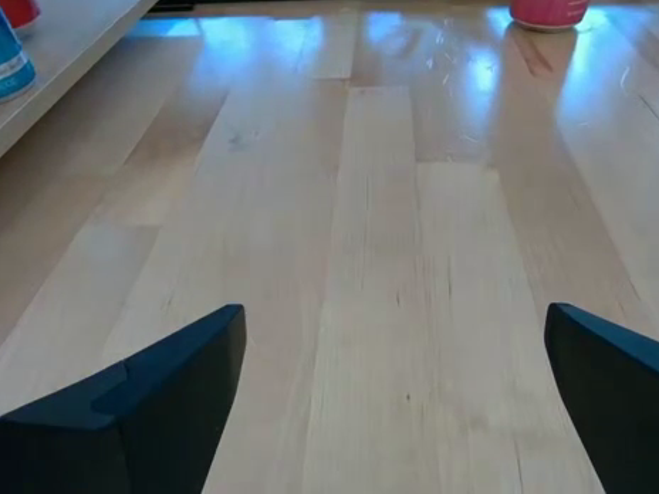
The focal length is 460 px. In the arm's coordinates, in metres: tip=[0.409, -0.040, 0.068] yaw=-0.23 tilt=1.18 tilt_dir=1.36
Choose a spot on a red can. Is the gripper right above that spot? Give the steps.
Red can: at (550, 4)
Where the gripper would land: (382, 457)
Offset right in the picture ~ 0.160 m
Offset up in the picture ~ 0.352 m
Picture right, in the arm's axes = (cos(yaw), sin(yaw)) = (cos(-0.23), sin(-0.23)) = (0.974, -0.228)
Picture up, in the arm's axes = (-sin(yaw), cos(yaw)) = (0.228, 0.974)
Move = offset right * picture right + offset up * picture up = 0.160 * (0.974, -0.228) + 0.352 * (0.228, 0.974) = (0.236, 0.306) m
New position = tip + move = (0.409, -0.040) + (0.236, 0.306) = (0.645, 0.266) m
Distance to move = sqrt(0.236**2 + 0.306**2) = 0.386 m
Lined up (within 0.02 m)? 0.386 >= 0.02, so no
